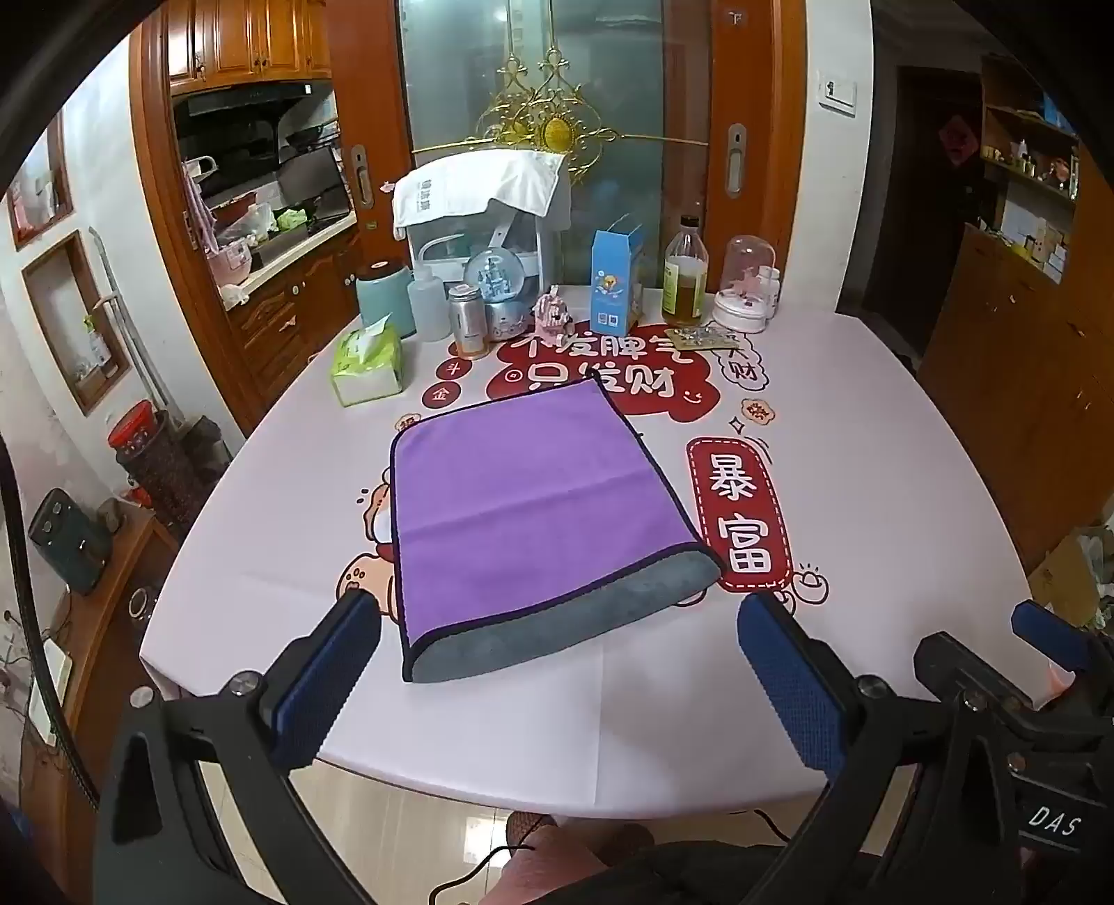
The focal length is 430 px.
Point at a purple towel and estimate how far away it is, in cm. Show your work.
Pixel: (516, 502)
Edges: (394, 564), (668, 482)
Apparent span = √((668 − 394)² + (564 − 482)²) = 286 px
Real span ≈ 29.6 cm
Distance = focal length × real span / apparent span = 430 × 29.6 / 286 = 44.5 cm
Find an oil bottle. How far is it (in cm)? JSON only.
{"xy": [684, 276], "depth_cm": 63.2}
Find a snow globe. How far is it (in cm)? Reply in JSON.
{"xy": [498, 286], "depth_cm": 63.7}
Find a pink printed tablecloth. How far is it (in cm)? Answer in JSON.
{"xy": [871, 488], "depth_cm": 43.3}
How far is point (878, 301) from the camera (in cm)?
250.6
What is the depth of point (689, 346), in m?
0.653
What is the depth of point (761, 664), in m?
0.094
